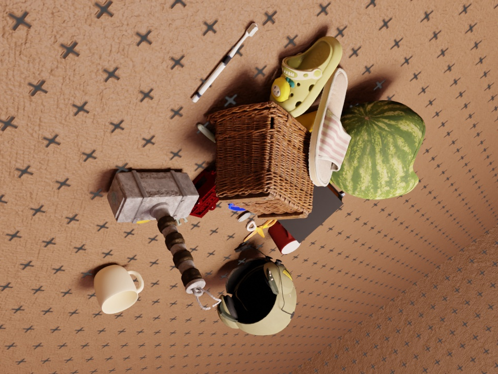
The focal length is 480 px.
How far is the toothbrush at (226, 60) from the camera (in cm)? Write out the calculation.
Edge pixels: (256, 24), (192, 101)
Actual span across the line of sight ≈ 18.7 cm
Span in pixels = √((256 − 192)² + (101 − 24)²) = 100 px
Depth = focal length × actual span ÷ span in pixels = 480 × 18.7 ÷ 100 = 89.8 cm
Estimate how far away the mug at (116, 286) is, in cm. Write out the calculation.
Edge pixels: (93, 286), (144, 286)
Actual span across the line of sight ≈ 12.8 cm
Span in pixels = 144 − 93 = 51 px
Depth = focal length × actual span ÷ span in pixels = 480 × 12.8 ÷ 51 = 120.5 cm
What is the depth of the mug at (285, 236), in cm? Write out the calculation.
Edge pixels: (270, 227), (294, 251)
Actual span across the line of sight ≈ 10.3 cm
Span in pixels = √((294 − 270)² + (251 − 227)²) = 34 px
Depth = focal length × actual span ÷ span in pixels = 480 × 10.3 ÷ 34 = 145.4 cm
